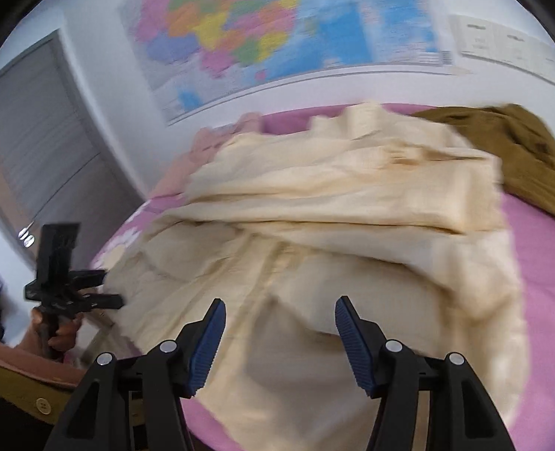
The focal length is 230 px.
Find which of the spot at pixel (289, 402) and the spot at pixel (427, 194) lies farther from the camera.
The spot at pixel (427, 194).

Which is closer: the spot at pixel (301, 238), the spot at pixel (387, 71)?
The spot at pixel (301, 238).

Range to the spot at pixel (101, 230)?
Around 46.5 in.

What depth would a depth sensor at the camera report for the spot at pixel (320, 55)?
Around 15.0 in.

Compute the norm of the vector from the spot at pixel (289, 402) to the spot at pixel (301, 238).
Around 5.3 in.

Give me the range from the camera to the spot at pixel (304, 74).
Around 17.0 in.

